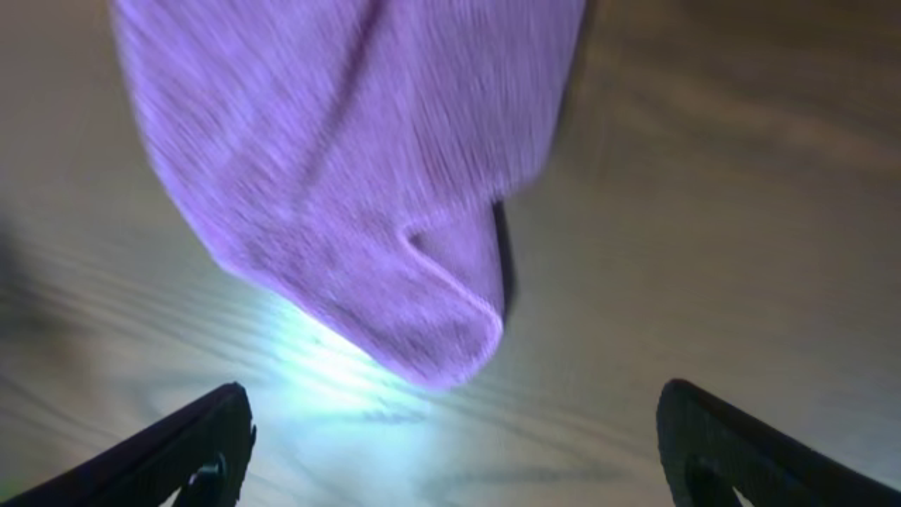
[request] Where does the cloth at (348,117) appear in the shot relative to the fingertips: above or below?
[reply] above
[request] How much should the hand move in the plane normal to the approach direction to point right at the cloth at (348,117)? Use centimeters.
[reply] left: 4.8, up: 3.9
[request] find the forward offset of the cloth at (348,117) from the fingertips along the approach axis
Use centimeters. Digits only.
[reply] 15.2
